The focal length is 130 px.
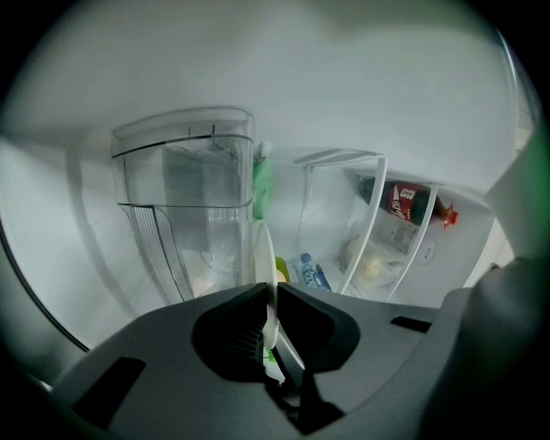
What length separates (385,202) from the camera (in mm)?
315

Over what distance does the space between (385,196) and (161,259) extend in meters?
0.495

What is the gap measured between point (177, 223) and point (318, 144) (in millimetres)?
193

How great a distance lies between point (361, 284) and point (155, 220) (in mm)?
555

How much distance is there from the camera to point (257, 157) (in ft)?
0.867

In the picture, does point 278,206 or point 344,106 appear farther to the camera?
point 278,206

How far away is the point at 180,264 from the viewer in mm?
105

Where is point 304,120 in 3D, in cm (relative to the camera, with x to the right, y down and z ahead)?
(2.7, -8.7, 9.8)

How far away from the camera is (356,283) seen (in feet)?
1.309

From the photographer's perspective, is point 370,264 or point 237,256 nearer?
point 237,256

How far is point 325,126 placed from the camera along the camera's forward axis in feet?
0.336

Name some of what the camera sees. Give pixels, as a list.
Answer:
- clear drawer (189,198)
- plate (265,254)

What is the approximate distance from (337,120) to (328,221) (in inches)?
16.64

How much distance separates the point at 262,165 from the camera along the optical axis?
269 millimetres

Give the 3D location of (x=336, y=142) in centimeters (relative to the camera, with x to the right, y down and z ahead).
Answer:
(7.7, -9.5, 13.8)

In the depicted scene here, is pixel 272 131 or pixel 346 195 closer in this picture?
pixel 272 131

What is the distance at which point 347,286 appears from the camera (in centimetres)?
41.3

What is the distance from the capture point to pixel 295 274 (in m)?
0.457
